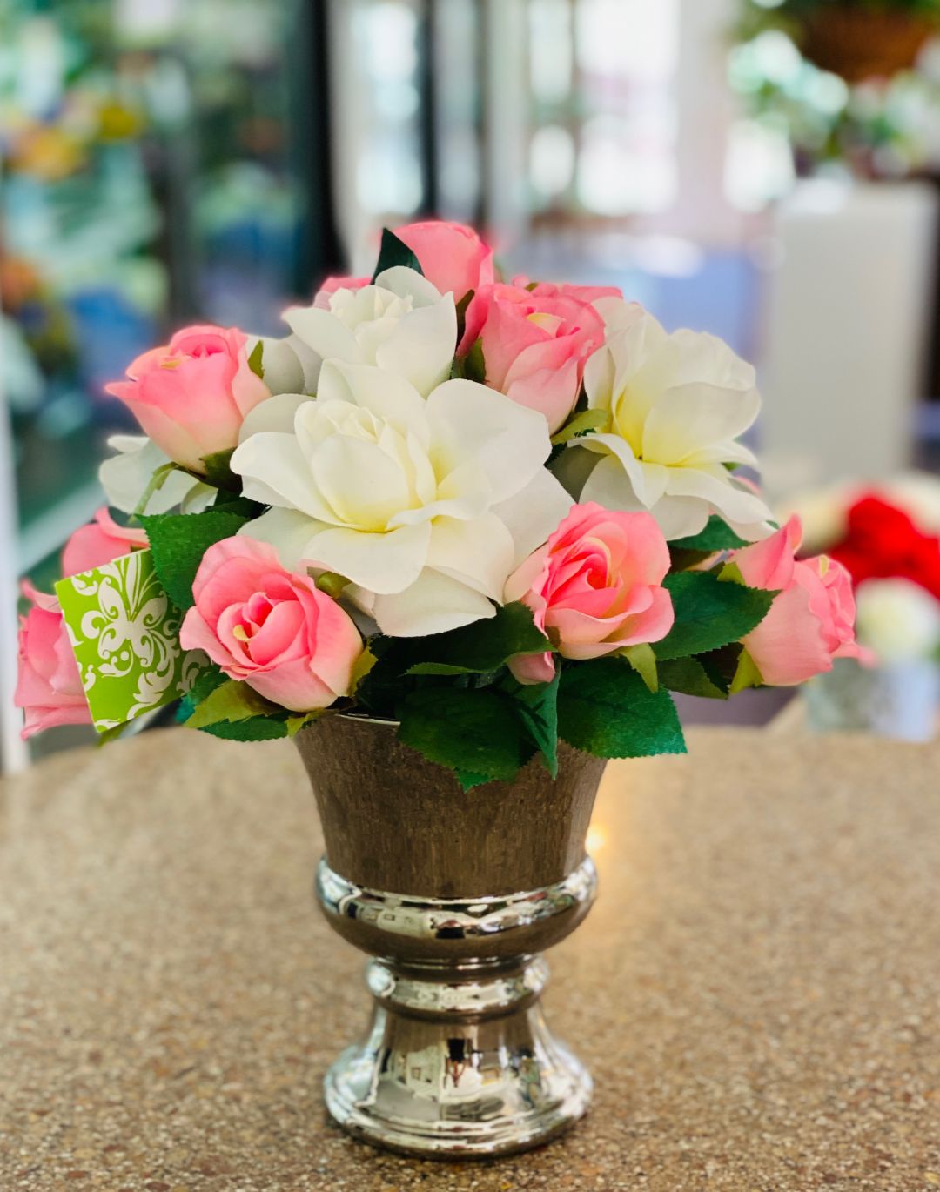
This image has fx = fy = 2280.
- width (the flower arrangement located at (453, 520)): 259 mm.
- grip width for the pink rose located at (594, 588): 50 mm.
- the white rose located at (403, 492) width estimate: 108 mm.
